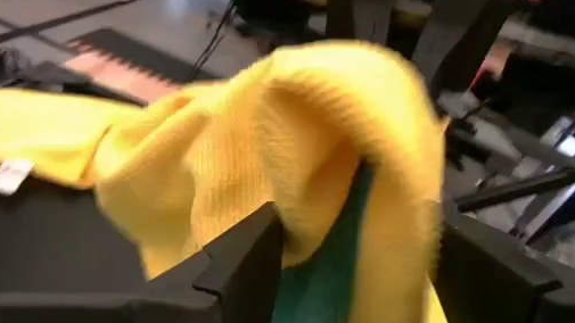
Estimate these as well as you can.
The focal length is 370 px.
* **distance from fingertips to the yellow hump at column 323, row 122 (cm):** 3
